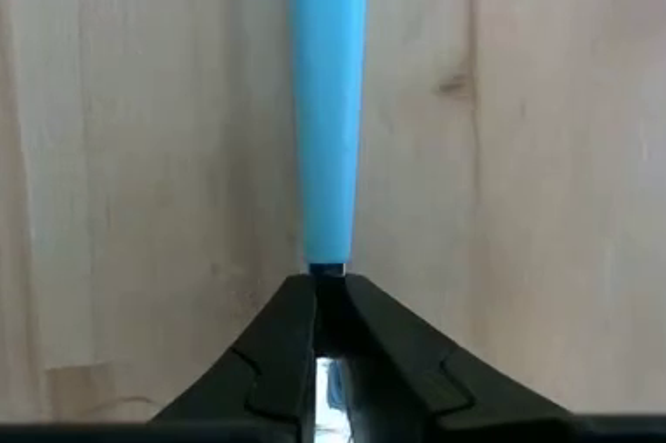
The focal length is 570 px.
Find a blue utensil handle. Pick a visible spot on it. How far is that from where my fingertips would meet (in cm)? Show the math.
Where the fingertips would meet: at (338, 309), depth ≈ 10.9 cm
Blue utensil handle: at (318, 89), depth ≈ 10.3 cm
Ahead = object depth − fingertip depth = 10.3 − 10.9 = -0.6 cm
Right of the fingertips ≈ -0.4 cm
Down from the fingertips ≈ -4.1 cm
Total distance = √(ahead² + right² + down²) = √((-0.6)² + (-0.4)² + (-4.1)²) = 4.2 cm
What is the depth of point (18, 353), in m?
0.11
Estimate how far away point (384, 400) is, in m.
0.08
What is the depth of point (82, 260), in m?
0.11
